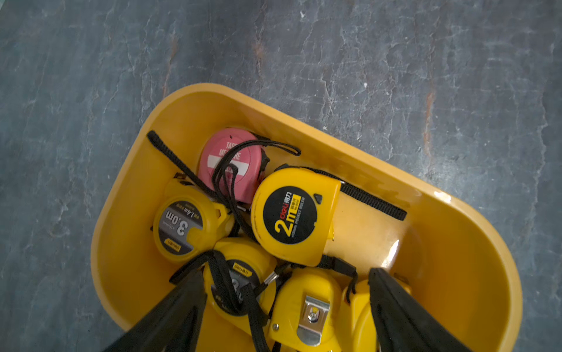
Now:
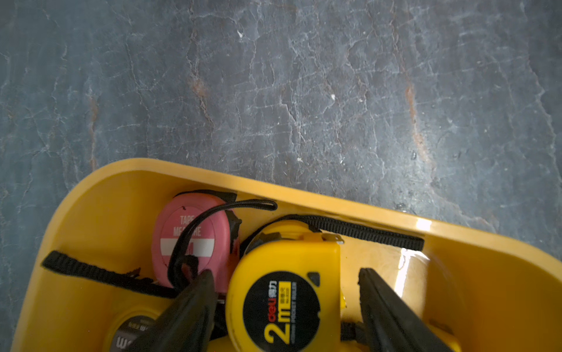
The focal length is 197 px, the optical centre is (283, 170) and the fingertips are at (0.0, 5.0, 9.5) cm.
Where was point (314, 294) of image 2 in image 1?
[315, 209]
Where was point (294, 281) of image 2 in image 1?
[303, 197]
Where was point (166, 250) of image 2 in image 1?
[212, 163]
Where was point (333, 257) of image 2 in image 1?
[335, 189]
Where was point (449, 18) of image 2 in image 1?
[483, 43]
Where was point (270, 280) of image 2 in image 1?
[287, 191]
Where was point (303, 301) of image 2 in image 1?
[306, 211]
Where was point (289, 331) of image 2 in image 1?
[291, 228]
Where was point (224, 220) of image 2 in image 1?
[259, 153]
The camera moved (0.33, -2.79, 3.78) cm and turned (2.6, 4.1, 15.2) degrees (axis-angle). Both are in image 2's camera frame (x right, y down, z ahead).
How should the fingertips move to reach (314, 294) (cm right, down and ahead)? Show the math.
Match in image 1: (315, 209)
Lens distortion: small
Without the rotation = (315, 209) rotated by (-2.6, -4.1, -15.2) degrees = (311, 210)
Shift in y = 210 - 294 = -84 px
Pixels from centre = 210 - 170 = 40 px
Depth = (focal length · move down - pixels from centre · move ahead) / shift = (197 · (-2.79) - 40 · 3.78) / (-84) = (-549.63 - 151.2) / (-84) = -700.83 / (-84) = 8.3 cm
Right of the camera ≈ 1.3 cm
Down from the camera ≈ 4.9 cm
Offset = (right, down, depth) - fingertips = (1.3, 4.9, 8.3) - (0.0, 5.0, 9.5) = (1.3, -0.1, -1.2) cm
Between the fingers? yes
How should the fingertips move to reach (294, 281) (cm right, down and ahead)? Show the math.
Match in image 1: (303, 197)
Lens distortion: small
Without the rotation = (303, 197) rotated by (-2.6, -4.1, -15.2) degrees = (297, 202)
Shift in y = 202 - 281 = -79 px
Pixels from centre = 202 - 170 = 32 px
Depth = (focal length · move down - pixels from centre · move ahead) / shift = (197 · (-2.79) - 32 · 3.78) / (-79) = (-549.63 - 120.96) / (-79) = -670.59 / (-79) = 8.5 cm
Right of the camera ≈ 0.5 cm
Down from the camera ≈ 4.5 cm
Offset = (right, down, depth) - fingertips = (0.5, 4.5, 8.5) - (0.0, 5.0, 9.5) = (0.5, -0.5, -1.0) cm
Between the fingers? yes
